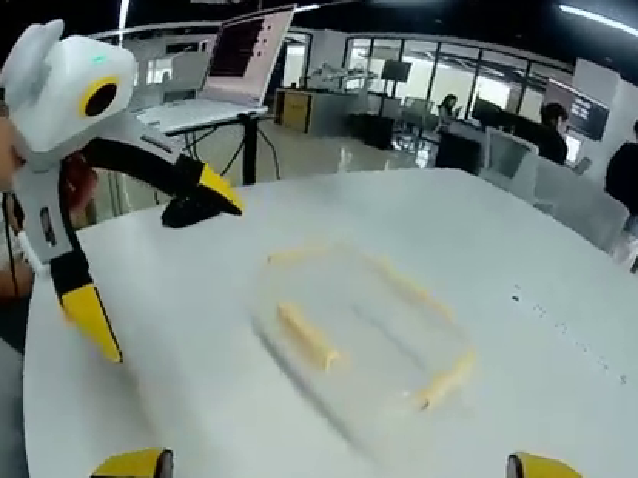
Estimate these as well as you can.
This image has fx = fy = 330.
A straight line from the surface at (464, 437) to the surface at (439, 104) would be 18 feet long.
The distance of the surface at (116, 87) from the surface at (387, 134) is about 17 feet.
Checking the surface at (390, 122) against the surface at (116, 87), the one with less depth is the surface at (116, 87).
